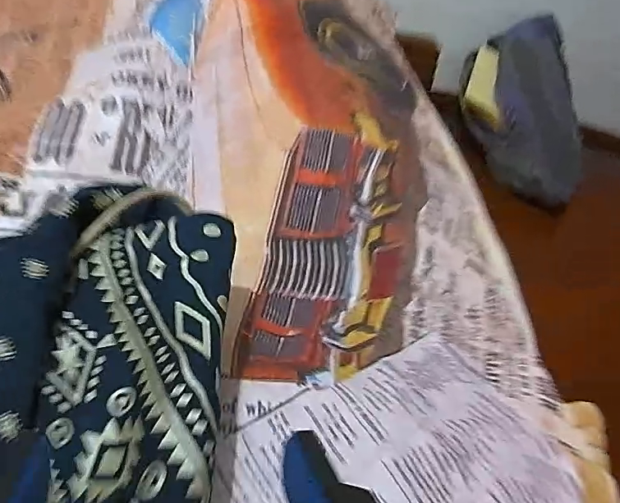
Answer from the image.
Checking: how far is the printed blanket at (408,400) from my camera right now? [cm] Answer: 25.2 cm
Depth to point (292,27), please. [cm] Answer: 47.8 cm
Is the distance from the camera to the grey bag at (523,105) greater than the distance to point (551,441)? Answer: yep
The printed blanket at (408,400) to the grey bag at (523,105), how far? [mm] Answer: 1128 mm
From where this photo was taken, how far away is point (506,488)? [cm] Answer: 22.1 cm
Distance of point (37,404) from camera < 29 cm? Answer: yep
